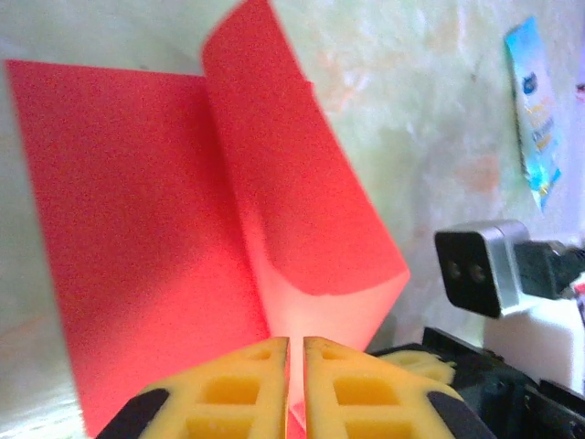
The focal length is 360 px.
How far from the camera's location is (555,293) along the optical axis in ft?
0.48

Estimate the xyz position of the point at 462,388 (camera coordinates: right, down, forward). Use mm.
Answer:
(66, 66, 138)

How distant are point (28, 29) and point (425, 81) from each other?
19.4 centimetres

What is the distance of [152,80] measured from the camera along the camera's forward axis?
0.10 metres

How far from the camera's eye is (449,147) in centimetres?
24.1

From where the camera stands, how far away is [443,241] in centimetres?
18.2

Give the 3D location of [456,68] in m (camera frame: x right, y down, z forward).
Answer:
(0.110, -0.101, 0.239)

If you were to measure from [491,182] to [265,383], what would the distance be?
0.972 ft

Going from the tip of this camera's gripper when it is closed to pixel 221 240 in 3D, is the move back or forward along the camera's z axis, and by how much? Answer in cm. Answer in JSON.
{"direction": "forward", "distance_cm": 2.9}

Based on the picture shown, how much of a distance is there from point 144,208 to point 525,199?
39.4cm

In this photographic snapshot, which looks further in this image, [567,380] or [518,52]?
[518,52]

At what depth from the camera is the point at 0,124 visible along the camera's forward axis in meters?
0.08

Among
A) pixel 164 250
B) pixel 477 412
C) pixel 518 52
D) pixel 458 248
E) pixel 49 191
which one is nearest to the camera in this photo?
pixel 49 191

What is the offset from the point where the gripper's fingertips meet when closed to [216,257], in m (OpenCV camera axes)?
(-0.027, -0.017, 0.028)

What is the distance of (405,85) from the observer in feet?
0.65

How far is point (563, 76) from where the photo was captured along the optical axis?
44.8cm

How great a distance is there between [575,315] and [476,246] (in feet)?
0.15

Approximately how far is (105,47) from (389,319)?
184 mm

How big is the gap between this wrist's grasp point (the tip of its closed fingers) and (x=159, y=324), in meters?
0.04

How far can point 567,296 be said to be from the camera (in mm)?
148

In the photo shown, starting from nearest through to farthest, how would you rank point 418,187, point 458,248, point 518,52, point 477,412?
point 477,412 < point 458,248 < point 418,187 < point 518,52

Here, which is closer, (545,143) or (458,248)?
(458,248)

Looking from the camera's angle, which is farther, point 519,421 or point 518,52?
point 518,52

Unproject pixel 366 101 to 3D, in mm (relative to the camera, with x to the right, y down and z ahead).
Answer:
(36, -57, 174)

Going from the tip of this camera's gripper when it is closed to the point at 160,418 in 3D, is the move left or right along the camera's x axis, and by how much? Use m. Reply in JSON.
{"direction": "left", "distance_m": 0.022}

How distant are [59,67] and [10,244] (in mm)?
45

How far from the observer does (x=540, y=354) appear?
0.518 feet
